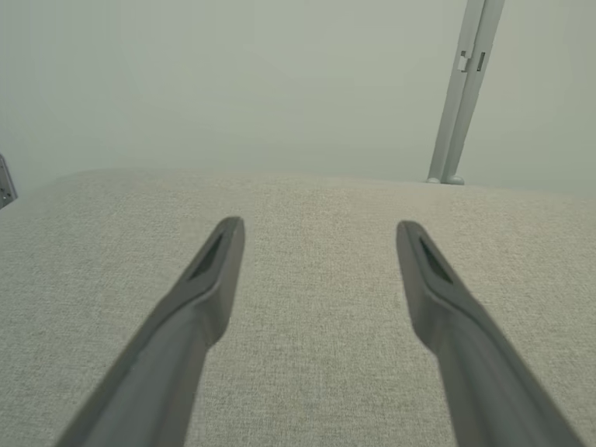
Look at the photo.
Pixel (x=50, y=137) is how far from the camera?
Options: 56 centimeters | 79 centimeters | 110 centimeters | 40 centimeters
79 centimeters

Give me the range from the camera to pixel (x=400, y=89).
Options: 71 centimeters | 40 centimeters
71 centimeters

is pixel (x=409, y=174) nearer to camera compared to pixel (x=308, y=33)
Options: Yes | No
No

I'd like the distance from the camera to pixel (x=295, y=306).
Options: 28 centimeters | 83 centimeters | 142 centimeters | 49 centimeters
28 centimeters

